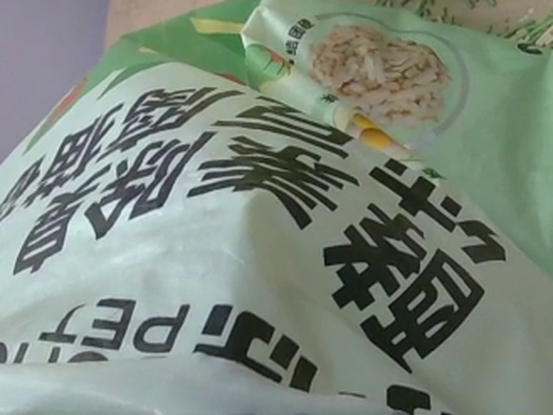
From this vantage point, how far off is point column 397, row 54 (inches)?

I'd say 7 inches.

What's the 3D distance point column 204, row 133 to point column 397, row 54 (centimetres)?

Estimated: 8 centimetres.

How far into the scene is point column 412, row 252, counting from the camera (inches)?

Estimated at 4 inches.

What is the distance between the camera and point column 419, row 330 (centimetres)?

10 centimetres from the camera.

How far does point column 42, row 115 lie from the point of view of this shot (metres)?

0.68 metres.

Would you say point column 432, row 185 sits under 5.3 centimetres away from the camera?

No

